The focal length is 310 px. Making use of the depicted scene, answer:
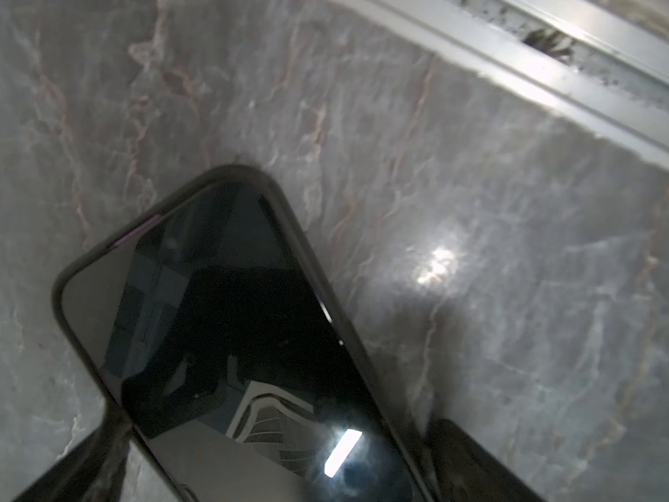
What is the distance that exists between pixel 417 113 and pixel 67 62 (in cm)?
9.1

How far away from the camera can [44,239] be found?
0.266 ft

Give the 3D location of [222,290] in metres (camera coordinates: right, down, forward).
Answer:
(-0.032, 0.010, 0.083)

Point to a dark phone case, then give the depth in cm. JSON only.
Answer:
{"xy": [240, 337], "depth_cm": 8.6}

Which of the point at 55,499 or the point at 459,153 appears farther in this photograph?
the point at 459,153

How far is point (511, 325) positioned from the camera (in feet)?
0.315

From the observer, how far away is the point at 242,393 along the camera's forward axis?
8.9 cm

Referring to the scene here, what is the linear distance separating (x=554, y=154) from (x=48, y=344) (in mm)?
155

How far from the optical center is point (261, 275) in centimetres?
8.3

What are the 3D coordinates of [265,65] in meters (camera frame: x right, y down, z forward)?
(-0.018, -0.043, 0.076)

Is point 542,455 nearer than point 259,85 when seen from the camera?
No

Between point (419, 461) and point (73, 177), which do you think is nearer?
point (73, 177)

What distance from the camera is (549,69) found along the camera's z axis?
8.4 centimetres

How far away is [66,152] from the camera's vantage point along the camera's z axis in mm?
77

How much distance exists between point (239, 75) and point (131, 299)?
0.214 ft

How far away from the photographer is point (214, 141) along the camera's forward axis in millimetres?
79

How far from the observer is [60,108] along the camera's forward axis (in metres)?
0.074

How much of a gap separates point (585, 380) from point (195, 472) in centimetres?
11.9
